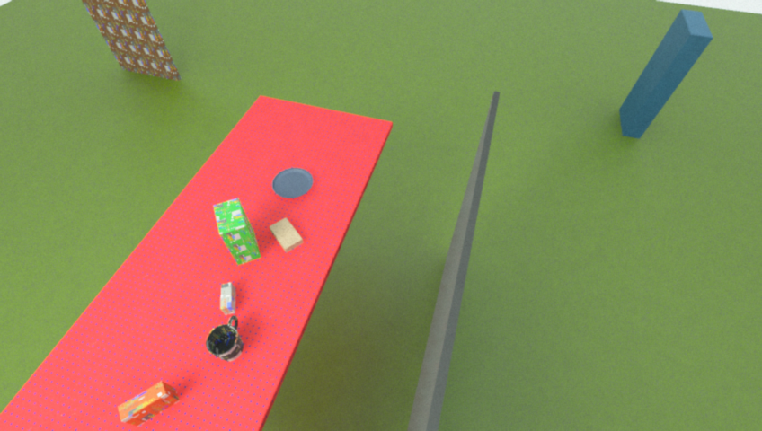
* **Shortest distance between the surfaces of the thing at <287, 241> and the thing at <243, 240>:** 4.8 centimetres
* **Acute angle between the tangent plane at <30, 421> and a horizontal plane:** 0°
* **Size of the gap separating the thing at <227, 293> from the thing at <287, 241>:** 17.0 centimetres
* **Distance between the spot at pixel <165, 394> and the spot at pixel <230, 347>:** 16.6 centimetres
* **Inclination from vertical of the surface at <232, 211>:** 90°
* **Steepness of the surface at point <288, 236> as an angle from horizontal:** 0°
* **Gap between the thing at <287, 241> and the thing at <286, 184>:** 8.7 centimetres
